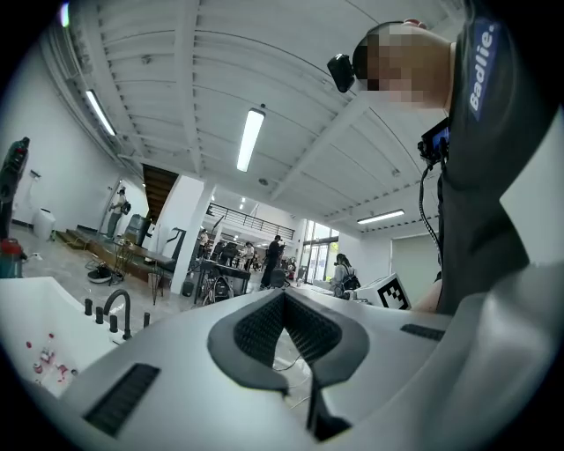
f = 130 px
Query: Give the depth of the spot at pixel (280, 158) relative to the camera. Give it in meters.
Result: Roughly 2.281 meters from the viewpoint.
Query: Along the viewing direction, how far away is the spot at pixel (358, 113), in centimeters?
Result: It's 106.0 centimeters away.
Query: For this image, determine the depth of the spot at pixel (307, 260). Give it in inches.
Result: I'd say 191.5 inches.
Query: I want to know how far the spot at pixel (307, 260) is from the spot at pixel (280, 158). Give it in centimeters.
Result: I'd say 375.4 centimeters.
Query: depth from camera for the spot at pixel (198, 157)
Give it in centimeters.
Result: Close to 243.0 centimeters.
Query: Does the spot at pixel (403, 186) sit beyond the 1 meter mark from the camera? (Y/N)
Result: Y.
